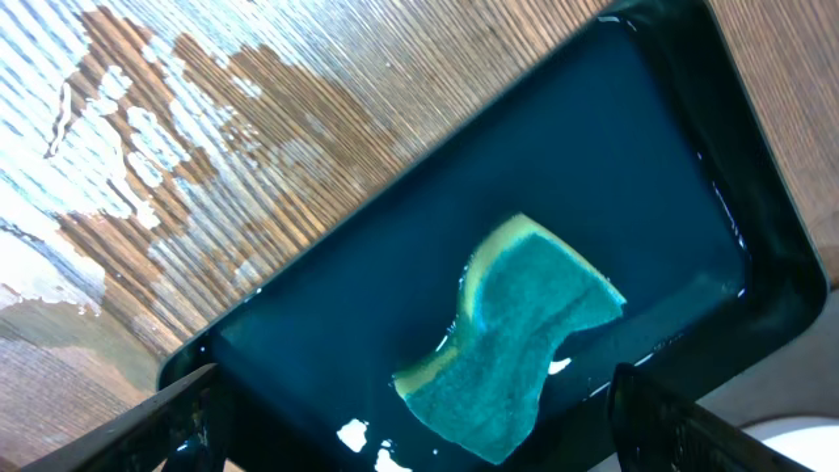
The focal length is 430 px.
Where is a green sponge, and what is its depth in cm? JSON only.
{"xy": [538, 295], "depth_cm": 19.3}
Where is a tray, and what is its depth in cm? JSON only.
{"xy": [616, 148], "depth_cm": 20.3}
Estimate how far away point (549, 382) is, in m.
0.243
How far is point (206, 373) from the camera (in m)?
0.086
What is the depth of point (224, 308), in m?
0.214
